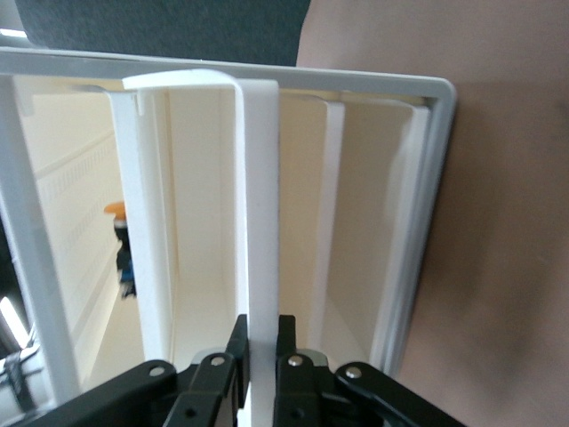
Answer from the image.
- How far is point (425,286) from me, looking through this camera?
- 287 millimetres
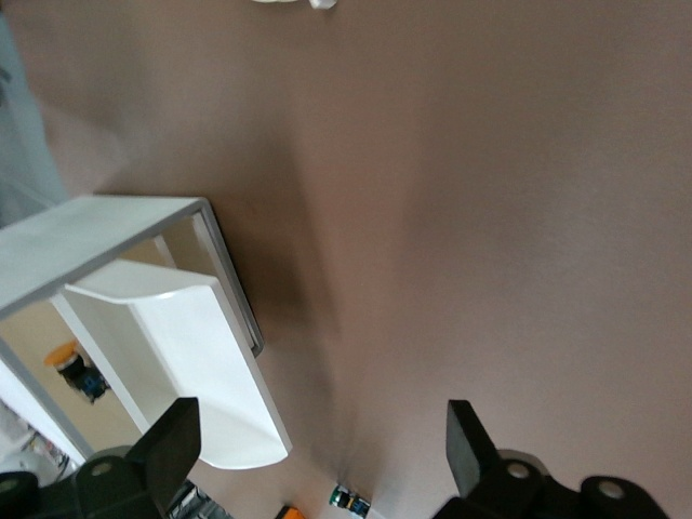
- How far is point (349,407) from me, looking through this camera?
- 664 millimetres
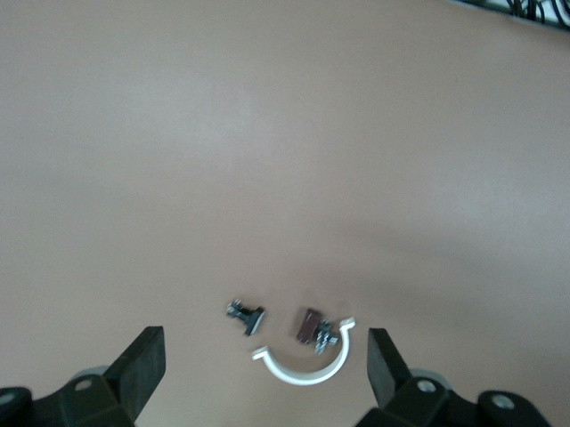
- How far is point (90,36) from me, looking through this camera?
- 605 millimetres
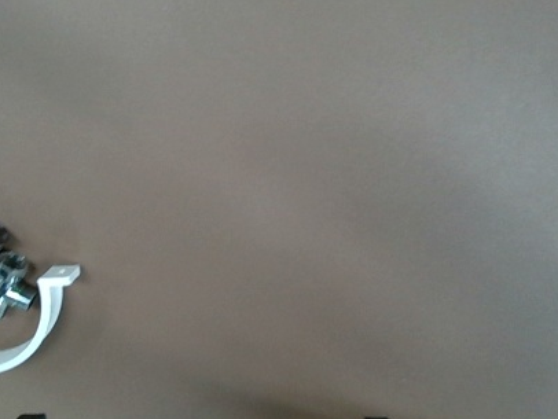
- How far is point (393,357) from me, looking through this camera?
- 454 millimetres
